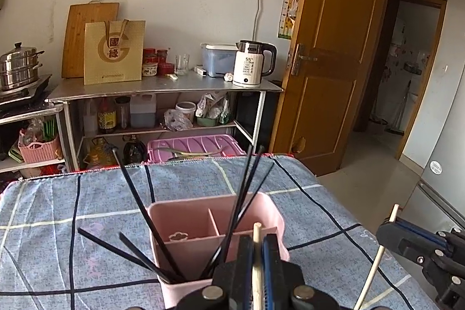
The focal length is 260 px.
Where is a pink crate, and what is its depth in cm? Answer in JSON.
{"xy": [210, 142], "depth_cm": 151.7}
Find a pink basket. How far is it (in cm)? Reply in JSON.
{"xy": [36, 151], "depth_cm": 86.2}
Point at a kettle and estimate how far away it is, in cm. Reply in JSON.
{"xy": [249, 61], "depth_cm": 117.2}
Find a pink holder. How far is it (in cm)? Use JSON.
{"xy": [191, 226], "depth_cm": 30.9}
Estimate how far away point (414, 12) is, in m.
2.280
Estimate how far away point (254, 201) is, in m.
0.325
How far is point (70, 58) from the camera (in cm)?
103.3
